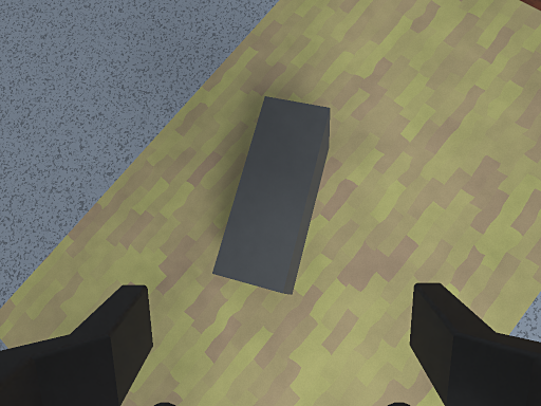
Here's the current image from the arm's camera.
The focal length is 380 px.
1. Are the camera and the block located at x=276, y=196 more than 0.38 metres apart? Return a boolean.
False
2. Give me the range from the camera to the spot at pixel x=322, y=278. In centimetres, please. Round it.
33 centimetres.
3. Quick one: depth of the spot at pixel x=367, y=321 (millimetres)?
317 millimetres.
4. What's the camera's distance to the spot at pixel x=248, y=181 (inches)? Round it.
11 inches.
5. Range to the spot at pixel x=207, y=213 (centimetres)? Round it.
36 centimetres.
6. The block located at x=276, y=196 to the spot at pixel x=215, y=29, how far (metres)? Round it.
0.24 metres.
